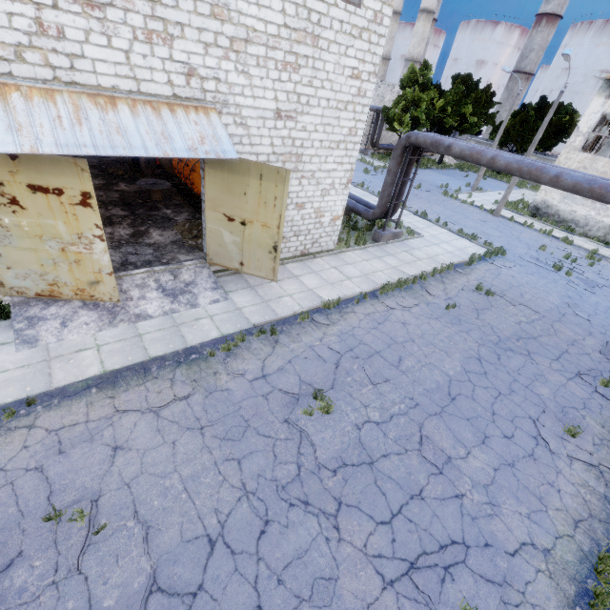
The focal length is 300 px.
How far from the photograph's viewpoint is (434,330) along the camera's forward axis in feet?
35.7

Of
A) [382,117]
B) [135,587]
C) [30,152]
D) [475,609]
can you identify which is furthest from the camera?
[382,117]

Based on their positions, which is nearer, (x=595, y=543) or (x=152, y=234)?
(x=595, y=543)

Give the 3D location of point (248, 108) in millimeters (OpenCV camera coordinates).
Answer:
(-1705, -5919, 9172)

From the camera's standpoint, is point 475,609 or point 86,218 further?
point 86,218

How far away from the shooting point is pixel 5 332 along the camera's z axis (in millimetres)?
7816

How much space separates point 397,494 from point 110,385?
22.1ft

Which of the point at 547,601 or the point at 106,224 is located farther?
the point at 106,224

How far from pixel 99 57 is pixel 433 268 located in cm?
1375

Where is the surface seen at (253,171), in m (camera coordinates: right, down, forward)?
(-1.54, -3.96, 9.02)

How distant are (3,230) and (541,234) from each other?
29687 millimetres

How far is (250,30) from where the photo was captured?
26.7 feet

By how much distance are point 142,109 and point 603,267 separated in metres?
25.7

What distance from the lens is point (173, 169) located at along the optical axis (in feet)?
55.6

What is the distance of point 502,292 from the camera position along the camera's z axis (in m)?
14.2

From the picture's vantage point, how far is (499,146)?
42.7 meters

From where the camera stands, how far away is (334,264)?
13.7 meters

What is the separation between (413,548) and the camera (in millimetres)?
5445

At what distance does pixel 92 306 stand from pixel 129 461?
16.4ft

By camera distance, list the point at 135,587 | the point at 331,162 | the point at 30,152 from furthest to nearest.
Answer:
the point at 331,162, the point at 30,152, the point at 135,587

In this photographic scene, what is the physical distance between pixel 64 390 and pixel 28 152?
4.90 metres

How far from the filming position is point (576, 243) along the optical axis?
22.5 meters

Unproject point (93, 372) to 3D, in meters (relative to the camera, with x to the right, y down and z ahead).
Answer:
(-5.05, 1.61, 7.29)
